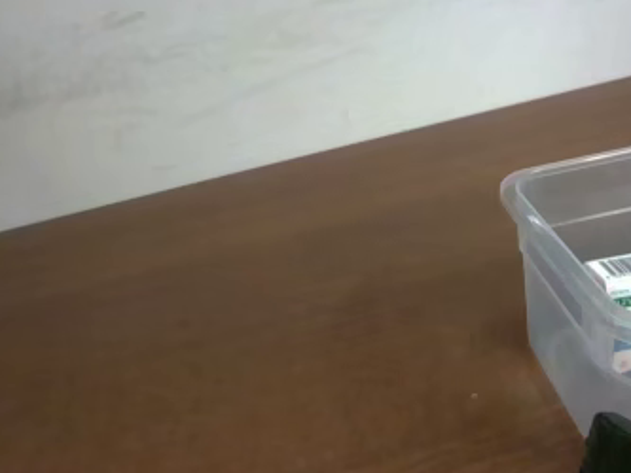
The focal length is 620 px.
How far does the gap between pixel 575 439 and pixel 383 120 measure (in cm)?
40.3

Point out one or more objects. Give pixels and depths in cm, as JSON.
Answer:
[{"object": "wall", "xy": [61, 4], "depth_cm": 52.1}]

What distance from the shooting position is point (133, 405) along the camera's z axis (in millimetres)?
357

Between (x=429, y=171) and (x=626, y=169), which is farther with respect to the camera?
(x=429, y=171)

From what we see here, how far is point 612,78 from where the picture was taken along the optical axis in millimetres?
656

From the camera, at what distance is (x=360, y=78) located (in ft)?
1.978

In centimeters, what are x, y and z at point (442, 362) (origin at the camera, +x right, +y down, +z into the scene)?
(7.0, 7.0, 34.7)

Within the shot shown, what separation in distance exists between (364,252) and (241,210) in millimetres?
141

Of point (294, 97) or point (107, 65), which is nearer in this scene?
point (107, 65)

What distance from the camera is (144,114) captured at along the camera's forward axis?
579mm

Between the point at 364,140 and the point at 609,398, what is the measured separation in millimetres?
414

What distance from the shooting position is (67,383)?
0.384 m

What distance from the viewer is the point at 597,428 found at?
3.70 inches

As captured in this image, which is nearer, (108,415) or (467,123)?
(108,415)

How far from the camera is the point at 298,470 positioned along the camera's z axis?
0.300 metres

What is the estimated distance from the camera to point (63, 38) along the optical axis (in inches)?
21.03

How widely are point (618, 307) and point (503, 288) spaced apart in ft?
0.556

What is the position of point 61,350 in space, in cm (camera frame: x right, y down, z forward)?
(-17.5, 7.9, 41.5)
